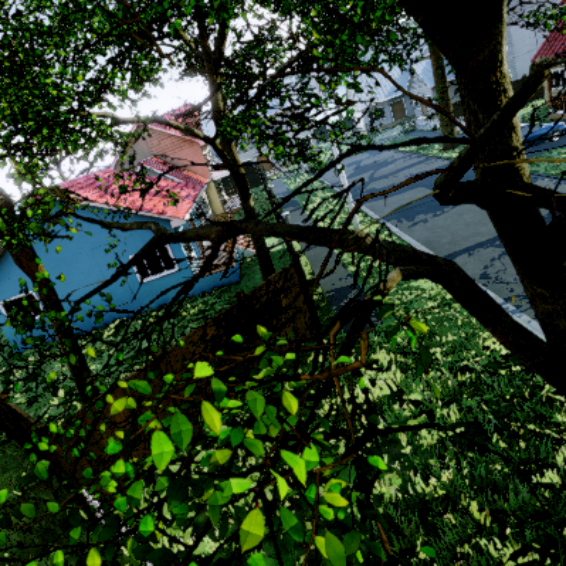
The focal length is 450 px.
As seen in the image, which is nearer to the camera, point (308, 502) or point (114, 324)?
point (308, 502)

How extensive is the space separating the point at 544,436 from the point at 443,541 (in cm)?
288

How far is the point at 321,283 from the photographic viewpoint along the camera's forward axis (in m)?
18.3

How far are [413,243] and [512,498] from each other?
1319 cm

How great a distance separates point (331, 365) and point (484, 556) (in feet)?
19.4

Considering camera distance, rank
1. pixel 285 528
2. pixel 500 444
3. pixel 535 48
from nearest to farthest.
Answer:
pixel 285 528, pixel 500 444, pixel 535 48

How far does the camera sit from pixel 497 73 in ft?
13.1

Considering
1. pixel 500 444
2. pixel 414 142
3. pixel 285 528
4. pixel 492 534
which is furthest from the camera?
pixel 500 444

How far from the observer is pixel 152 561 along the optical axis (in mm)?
2076

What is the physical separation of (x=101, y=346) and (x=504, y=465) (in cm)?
1617

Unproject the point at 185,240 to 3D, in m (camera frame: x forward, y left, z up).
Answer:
(5.67, 1.27, 0.55)

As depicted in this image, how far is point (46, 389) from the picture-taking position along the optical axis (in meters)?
16.1

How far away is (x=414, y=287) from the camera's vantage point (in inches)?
617

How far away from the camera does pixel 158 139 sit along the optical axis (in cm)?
3539

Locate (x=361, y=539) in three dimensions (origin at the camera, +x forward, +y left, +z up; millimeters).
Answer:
(2426, -380, -1316)

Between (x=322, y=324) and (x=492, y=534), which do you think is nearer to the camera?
(x=492, y=534)

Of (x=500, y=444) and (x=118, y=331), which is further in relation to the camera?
(x=118, y=331)

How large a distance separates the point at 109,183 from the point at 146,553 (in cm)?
2358

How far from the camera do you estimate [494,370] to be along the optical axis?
35.7 feet

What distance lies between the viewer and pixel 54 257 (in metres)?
19.9

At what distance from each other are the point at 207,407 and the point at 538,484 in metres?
7.95

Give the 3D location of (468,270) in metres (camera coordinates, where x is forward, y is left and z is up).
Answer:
(15.85, -5.91, 0.43)

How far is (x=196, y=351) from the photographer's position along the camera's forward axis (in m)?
11.1
